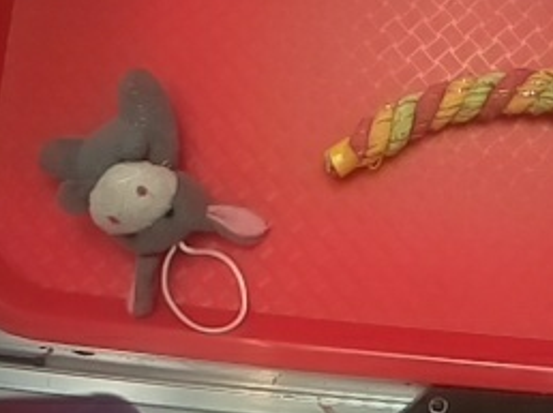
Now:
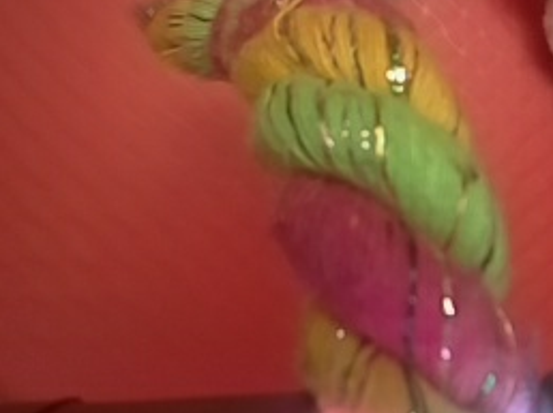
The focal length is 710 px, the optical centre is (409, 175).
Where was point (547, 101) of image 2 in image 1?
out of view
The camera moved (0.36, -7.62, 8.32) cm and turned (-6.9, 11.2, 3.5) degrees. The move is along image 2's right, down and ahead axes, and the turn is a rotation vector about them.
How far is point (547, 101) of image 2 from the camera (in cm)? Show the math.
Match in image 1: out of view, so can't triangulate
Estimated depth ≈ 21.4 cm
